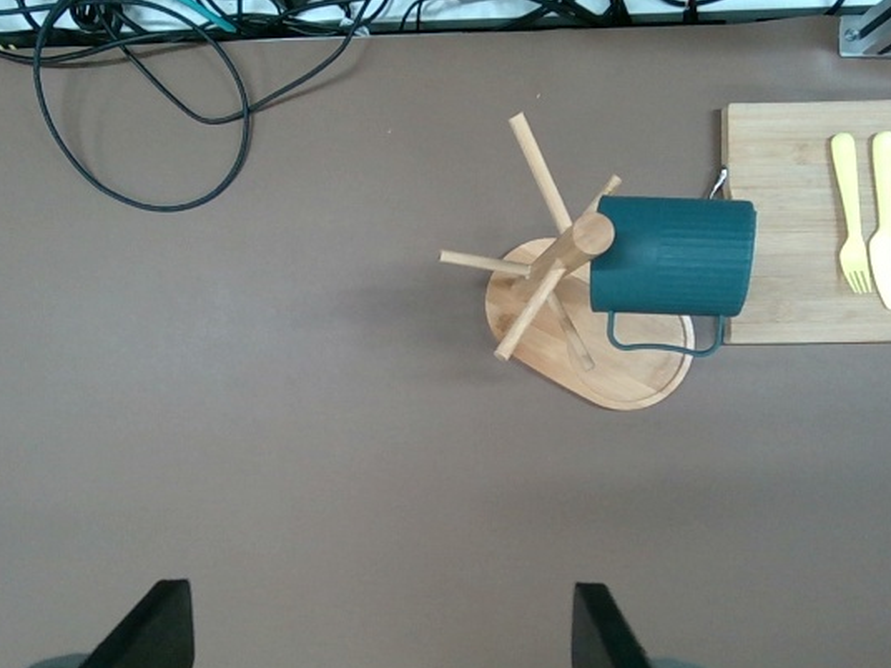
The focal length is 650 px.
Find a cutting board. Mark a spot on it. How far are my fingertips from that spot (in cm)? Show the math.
Where the fingertips would meet: pixel (382, 621), depth ≈ 16.4 cm
Cutting board: pixel (777, 145), depth ≈ 63.5 cm
Ahead = object depth - fingertip depth = 63.5 - 16.4 = 47.1 cm
Right of the fingertips ≈ 36.2 cm
Down from the fingertips ≈ -29.3 cm
Straight-line distance = √(ahead² + right² + down²) = √(47.1² + 36.2² + (-29.3)²) = 66.2 cm
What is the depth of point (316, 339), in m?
0.662
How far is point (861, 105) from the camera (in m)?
0.632
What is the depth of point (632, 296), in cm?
40.7
